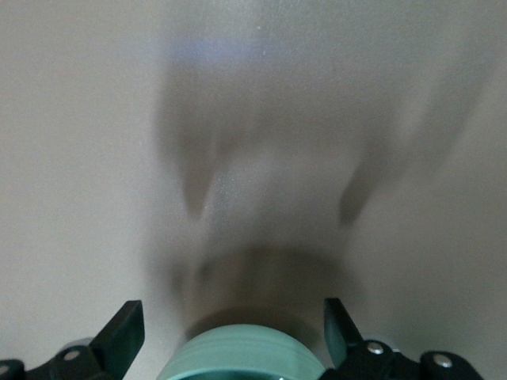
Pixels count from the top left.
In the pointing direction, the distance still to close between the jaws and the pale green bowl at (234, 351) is 0.012 meters.
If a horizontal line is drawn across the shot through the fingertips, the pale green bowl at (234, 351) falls below it.
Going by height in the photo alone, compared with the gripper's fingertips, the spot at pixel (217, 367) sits lower.
